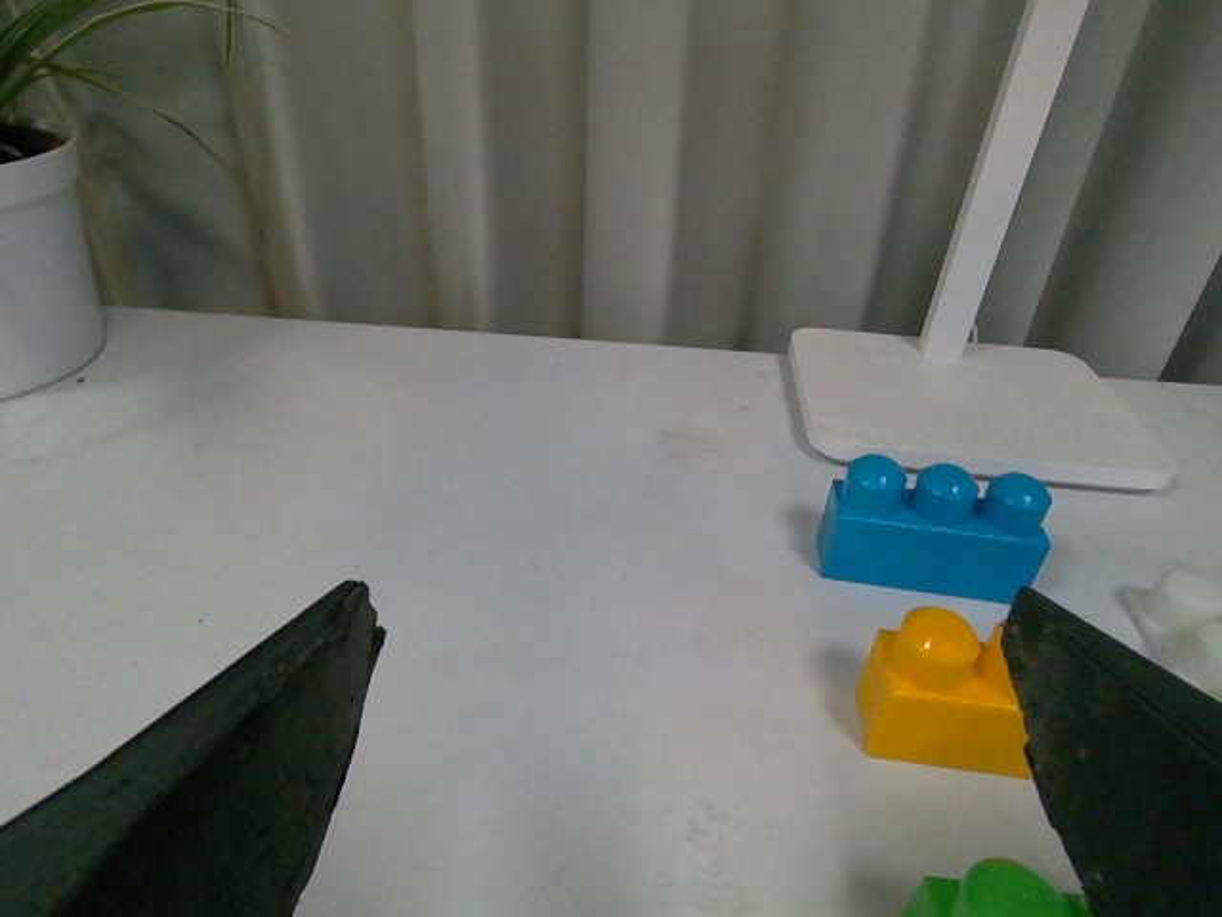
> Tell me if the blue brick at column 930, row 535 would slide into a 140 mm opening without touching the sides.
Yep
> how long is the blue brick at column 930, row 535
98 mm
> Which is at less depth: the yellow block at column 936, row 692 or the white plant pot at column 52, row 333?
The yellow block
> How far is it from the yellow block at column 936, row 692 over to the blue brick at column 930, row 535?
99 mm
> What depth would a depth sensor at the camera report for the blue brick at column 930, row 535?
344 mm
